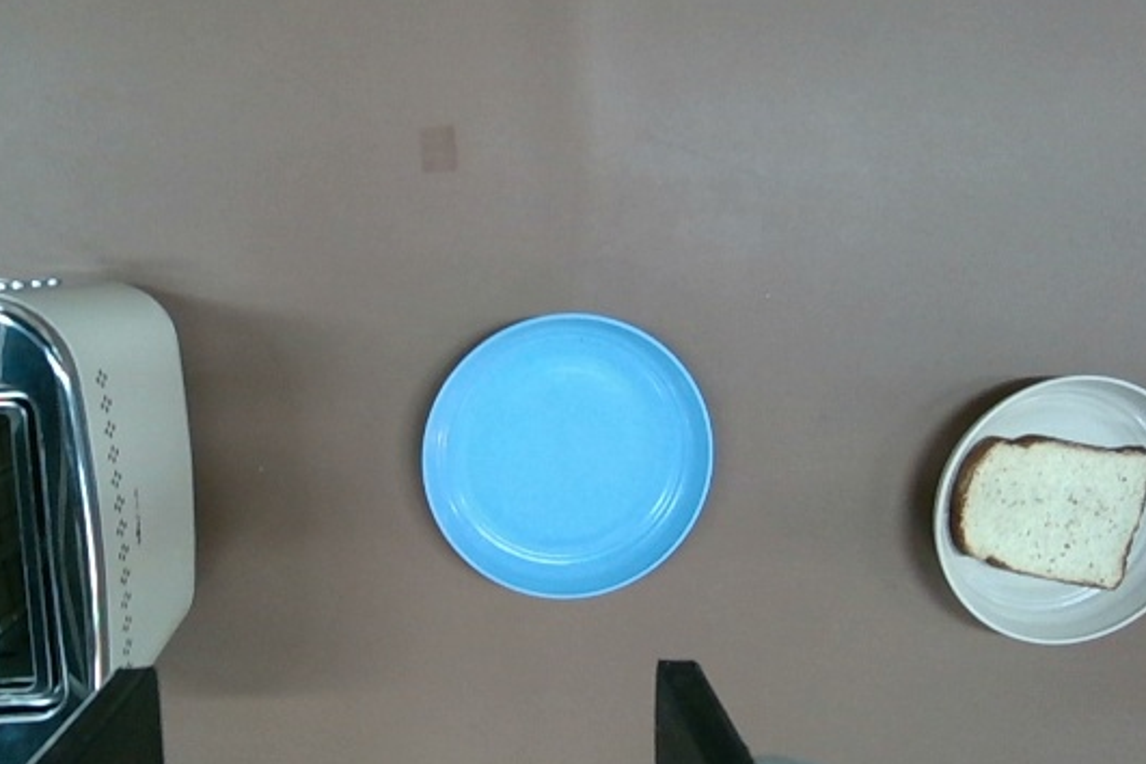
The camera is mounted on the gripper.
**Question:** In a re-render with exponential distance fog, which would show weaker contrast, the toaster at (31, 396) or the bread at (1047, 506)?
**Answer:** the bread

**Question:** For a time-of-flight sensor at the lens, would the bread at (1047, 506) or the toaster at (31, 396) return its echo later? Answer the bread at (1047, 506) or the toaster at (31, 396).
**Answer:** the bread

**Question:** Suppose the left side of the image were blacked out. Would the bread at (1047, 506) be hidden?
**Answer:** no

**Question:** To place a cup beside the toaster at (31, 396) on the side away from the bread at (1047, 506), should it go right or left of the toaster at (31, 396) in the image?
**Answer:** left

